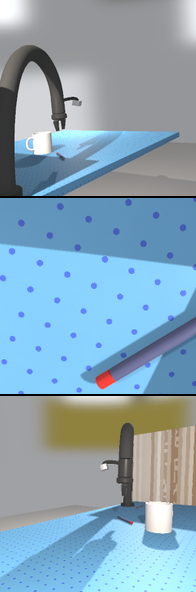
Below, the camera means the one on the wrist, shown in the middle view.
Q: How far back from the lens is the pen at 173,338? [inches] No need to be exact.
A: The depth is 8 inches.
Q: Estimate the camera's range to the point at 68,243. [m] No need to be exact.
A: The point at 68,243 sits about 0.21 meters away.
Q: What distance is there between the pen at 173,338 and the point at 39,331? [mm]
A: Around 99 millimeters, point to point.
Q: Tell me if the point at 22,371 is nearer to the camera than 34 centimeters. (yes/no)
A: yes
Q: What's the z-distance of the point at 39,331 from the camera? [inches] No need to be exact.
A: 9 inches, roughly.
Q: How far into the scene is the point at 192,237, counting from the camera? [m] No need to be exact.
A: It's 0.21 meters away.
